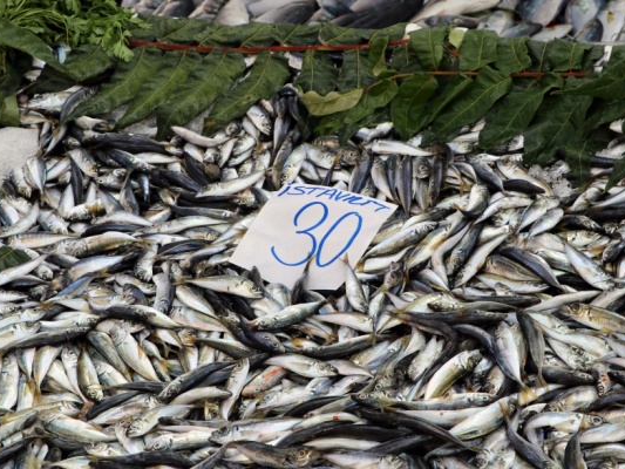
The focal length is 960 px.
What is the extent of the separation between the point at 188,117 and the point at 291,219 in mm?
754

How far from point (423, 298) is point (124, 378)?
0.81 metres

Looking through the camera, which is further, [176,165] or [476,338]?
[176,165]

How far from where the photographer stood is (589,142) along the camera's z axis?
3.15 metres

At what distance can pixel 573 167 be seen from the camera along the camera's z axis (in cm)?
308

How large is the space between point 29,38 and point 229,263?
132 cm

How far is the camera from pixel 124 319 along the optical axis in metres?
2.60

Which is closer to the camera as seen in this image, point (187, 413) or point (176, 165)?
point (187, 413)

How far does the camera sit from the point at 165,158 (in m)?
3.33

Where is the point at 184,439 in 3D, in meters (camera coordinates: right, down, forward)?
(-0.30, 0.47, 2.22)

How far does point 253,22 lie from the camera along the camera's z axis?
3818mm

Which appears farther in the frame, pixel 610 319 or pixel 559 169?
pixel 559 169

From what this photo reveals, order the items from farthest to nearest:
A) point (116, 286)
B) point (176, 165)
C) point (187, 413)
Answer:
point (176, 165) → point (116, 286) → point (187, 413)

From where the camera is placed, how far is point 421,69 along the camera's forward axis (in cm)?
344

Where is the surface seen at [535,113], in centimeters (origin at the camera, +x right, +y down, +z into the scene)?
(75, -41, 324)

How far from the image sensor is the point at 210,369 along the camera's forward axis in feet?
7.97

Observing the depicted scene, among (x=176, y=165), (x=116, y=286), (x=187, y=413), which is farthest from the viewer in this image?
(x=176, y=165)

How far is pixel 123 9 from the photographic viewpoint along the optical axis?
12.5 ft

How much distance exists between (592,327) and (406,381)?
52 cm

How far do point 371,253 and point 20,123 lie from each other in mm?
1517

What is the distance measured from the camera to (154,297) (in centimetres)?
274

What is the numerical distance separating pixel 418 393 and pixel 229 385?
0.47m

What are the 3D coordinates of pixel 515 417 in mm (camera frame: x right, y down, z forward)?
(463, 419, 2210)
